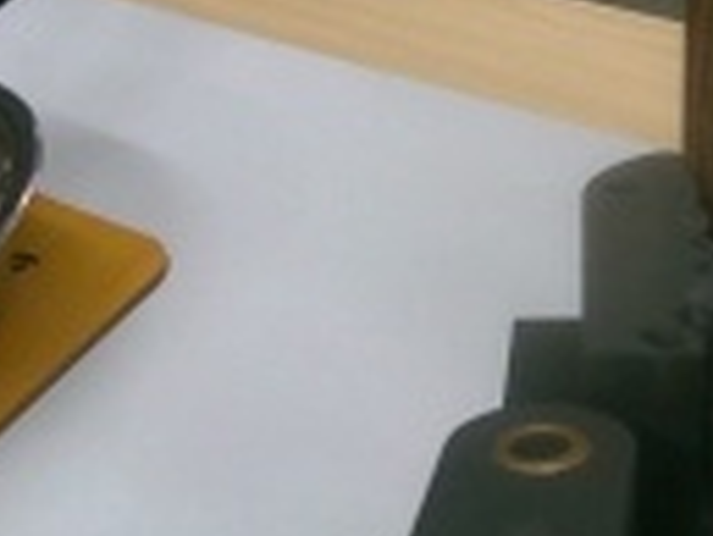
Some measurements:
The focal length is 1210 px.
<question>If you measured straight from pixel (373, 163) to pixel (91, 295) with a ruler, what would you get? I need it in inches. Tell me briefly.</question>
<answer>As the crow flies, pixel (373, 163) to pixel (91, 295) is 3.7 in.</answer>
<question>Is pixel (63, 411) less than 8.7 in away from where the picture was taken?</question>
<answer>no</answer>
<question>How far into the scene is pixel (478, 69), counting from the camera? I need it in inches. Tell me briefly.</question>
<answer>By my estimate, pixel (478, 69) is 18.3 in from the camera.</answer>
<question>Pixel (433, 102): more than 9 in from the lens or not?</question>
<answer>yes</answer>
<question>How far is pixel (594, 85) away from pixel (433, 102)? I need it in inches. Use a full sentence.</question>
<answer>Measured point to point, pixel (594, 85) and pixel (433, 102) are 2.6 in apart.</answer>
<question>Out of pixel (594, 85) and pixel (91, 295), which one is the farther away? Use a full sentence.</question>
<answer>Between pixel (594, 85) and pixel (91, 295), the one lying at greater depth is pixel (594, 85).</answer>
<question>Based on this photo, what's the distance between pixel (168, 350) and pixel (63, 411)? I need it in inches. Tell me briefly.</question>
<answer>The distance from pixel (168, 350) to pixel (63, 411) is 1.2 in.</answer>
<question>is pixel (373, 163) closer than 13 in to the camera</question>
<answer>no</answer>
